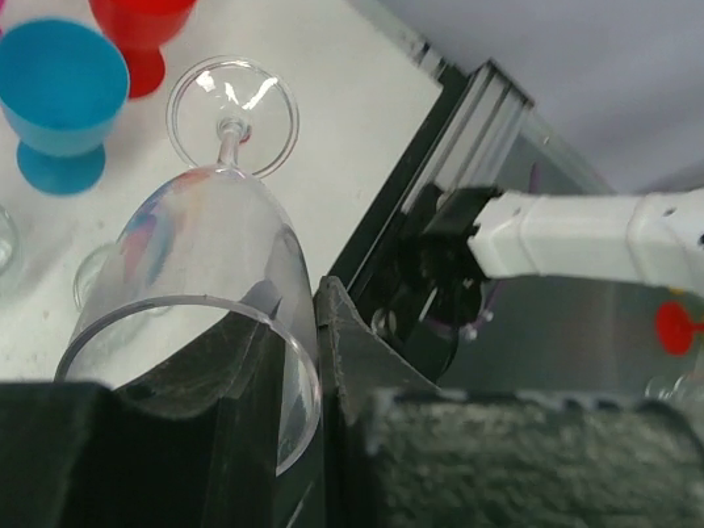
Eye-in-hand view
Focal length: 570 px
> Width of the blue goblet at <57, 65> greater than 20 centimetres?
No.
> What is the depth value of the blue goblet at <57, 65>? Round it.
The range from the camera to the blue goblet at <57, 65> is 15 inches.
